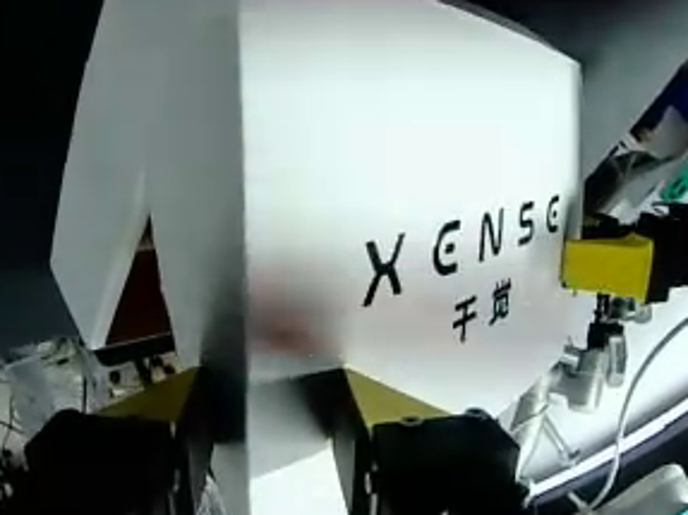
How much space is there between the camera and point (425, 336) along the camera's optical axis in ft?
0.439

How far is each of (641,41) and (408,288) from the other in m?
0.393

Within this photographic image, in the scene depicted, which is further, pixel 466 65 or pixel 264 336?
pixel 466 65

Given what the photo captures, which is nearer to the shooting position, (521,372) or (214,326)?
(214,326)

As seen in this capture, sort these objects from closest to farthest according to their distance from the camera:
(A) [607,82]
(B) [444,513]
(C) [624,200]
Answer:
(B) [444,513] < (A) [607,82] < (C) [624,200]

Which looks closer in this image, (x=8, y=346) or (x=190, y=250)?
(x=190, y=250)

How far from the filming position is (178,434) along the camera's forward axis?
0.084m

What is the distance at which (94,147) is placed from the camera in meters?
0.115

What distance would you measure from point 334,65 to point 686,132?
4497 mm

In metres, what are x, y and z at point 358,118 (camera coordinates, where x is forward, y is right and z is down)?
(0.097, 0.003, -0.027)

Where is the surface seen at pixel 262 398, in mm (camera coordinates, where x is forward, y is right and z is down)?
(98, -16, 29)

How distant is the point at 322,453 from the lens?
116 mm

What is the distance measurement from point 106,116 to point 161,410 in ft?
0.227

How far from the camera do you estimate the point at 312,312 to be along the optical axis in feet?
0.329

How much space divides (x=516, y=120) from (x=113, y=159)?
11.7cm

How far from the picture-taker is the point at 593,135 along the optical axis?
48.7 centimetres

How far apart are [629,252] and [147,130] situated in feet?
0.581

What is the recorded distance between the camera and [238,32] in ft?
0.243

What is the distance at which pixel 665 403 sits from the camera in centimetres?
416.9

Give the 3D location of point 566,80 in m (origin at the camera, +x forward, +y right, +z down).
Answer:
(0.179, 0.091, -0.067)

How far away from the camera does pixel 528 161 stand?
6.36 inches

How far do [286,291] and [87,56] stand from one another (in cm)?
8.4

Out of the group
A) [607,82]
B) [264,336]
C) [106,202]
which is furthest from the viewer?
[607,82]
